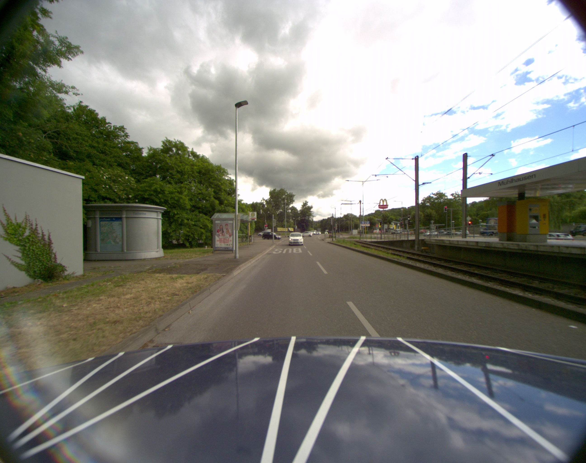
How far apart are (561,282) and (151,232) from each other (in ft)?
56.3

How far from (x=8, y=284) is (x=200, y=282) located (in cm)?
458

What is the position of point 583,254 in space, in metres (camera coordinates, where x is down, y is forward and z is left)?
(0.59, 5.92, -8.32)

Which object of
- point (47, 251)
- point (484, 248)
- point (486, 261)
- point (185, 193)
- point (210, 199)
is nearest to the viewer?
point (47, 251)

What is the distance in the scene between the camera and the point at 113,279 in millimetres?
7192

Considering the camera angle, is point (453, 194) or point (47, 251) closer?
point (47, 251)

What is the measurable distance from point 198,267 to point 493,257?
13425 millimetres

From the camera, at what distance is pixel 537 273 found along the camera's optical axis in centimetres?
769

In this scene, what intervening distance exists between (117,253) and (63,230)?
4408mm

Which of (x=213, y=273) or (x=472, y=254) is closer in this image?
(x=213, y=273)

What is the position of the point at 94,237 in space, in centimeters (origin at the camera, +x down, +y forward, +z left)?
(19, 1044, 1012)

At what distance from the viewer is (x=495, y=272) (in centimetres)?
786

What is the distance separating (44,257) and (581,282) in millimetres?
16365

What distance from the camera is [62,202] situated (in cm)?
654

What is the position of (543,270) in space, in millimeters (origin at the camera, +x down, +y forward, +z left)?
(1315, 7494, -9095)

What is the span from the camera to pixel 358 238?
38.5 m

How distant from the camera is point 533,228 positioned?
30.2ft

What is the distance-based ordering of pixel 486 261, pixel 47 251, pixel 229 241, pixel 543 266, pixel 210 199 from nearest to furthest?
pixel 47 251 → pixel 543 266 → pixel 486 261 → pixel 229 241 → pixel 210 199

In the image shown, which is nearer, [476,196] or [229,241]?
[476,196]

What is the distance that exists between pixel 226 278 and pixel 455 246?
11.6 m

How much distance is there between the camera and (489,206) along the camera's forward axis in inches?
2348

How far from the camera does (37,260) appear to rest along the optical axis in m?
5.88

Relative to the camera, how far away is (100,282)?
6.71 metres
